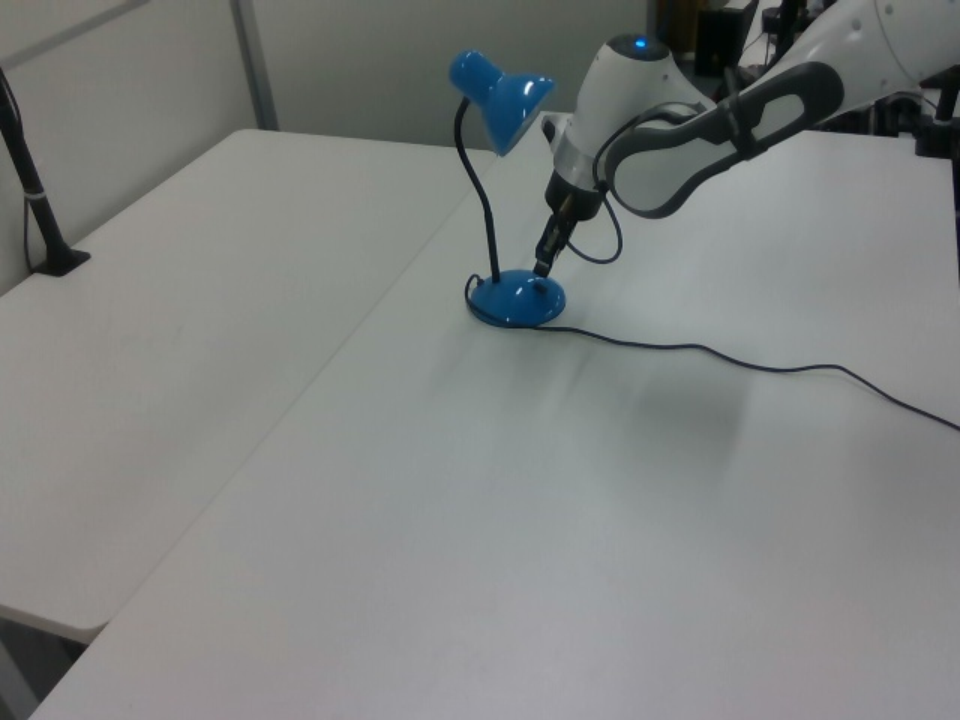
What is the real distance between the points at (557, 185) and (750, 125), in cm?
29.5
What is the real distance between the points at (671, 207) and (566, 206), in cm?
19.1
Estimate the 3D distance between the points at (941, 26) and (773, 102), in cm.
15.3
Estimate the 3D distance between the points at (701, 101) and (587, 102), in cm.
12.8
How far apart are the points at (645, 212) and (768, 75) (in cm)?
18.5
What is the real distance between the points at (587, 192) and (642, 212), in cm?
15.2
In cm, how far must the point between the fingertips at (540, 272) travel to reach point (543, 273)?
1.9
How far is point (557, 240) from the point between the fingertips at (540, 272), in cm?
9.4
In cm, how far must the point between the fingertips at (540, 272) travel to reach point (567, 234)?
9.7
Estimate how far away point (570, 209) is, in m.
1.149
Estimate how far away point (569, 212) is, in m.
1.153
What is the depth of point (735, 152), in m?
0.924
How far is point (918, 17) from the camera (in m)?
0.821
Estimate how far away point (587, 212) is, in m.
1.153
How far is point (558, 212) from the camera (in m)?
1.159
